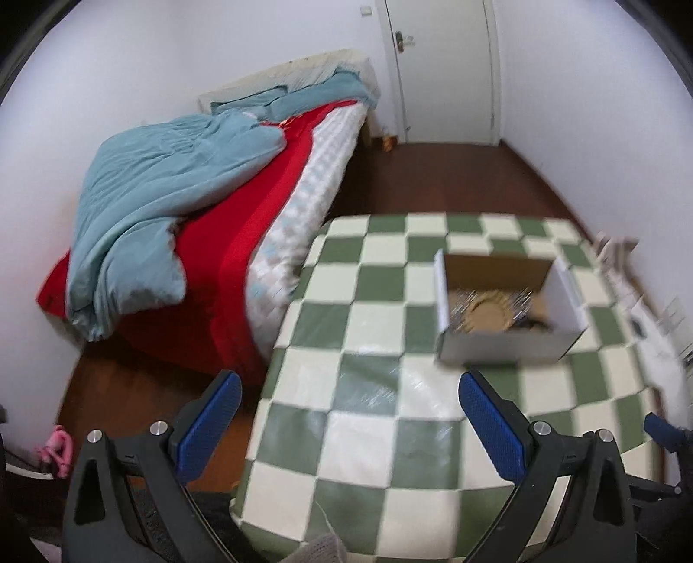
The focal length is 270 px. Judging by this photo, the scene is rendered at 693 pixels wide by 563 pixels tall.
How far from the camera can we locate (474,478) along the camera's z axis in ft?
0.63

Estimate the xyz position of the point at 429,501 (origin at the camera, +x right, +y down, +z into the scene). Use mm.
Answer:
(77, 197, 186)

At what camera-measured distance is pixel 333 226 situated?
498 mm

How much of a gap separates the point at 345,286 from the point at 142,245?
38.2 cm

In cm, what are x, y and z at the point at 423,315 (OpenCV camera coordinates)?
(9.6, 2.7, 33.1)

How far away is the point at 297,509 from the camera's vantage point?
19.7 cm

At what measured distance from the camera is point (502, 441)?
0.212ft

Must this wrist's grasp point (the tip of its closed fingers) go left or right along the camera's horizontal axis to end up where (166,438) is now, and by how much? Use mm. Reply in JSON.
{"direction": "left", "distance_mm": 56}

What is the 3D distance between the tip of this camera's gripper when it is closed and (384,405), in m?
0.16

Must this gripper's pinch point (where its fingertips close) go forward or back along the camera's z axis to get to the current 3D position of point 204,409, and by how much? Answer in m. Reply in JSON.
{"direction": "back", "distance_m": 0.054}

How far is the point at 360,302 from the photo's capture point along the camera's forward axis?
0.36 metres

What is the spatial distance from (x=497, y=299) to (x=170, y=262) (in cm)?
51.7

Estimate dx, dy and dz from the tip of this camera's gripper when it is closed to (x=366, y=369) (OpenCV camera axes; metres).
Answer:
(0.021, 0.051, 0.166)

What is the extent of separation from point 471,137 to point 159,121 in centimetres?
298.0

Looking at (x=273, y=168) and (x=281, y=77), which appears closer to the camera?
(x=273, y=168)

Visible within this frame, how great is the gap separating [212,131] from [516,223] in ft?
3.10

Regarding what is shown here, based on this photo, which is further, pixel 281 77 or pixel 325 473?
pixel 281 77

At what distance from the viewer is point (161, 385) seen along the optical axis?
0.80 meters

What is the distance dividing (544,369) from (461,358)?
11.3cm

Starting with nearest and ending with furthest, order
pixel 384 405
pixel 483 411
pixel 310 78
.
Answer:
1. pixel 483 411
2. pixel 384 405
3. pixel 310 78

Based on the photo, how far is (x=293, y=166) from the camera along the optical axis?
0.67m

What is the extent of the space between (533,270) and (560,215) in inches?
49.91

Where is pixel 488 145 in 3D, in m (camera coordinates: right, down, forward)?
(1.199, -1.278, 1.794)

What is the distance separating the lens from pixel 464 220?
447 millimetres

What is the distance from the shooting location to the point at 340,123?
1.04m

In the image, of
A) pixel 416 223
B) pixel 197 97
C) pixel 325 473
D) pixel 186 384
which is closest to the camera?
pixel 325 473

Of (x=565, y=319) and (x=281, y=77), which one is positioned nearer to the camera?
(x=565, y=319)
